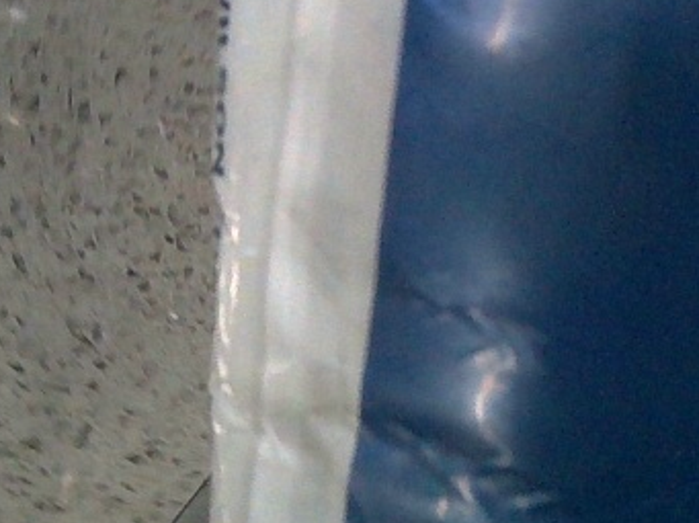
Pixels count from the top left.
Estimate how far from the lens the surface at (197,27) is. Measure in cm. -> Maybe 14 centimetres.
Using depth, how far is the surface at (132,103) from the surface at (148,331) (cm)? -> Somewhere around 4 centimetres.
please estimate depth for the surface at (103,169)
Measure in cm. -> 14 centimetres.
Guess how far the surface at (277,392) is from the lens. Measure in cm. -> Around 8 centimetres.
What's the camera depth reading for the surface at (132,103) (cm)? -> 14 centimetres or so.
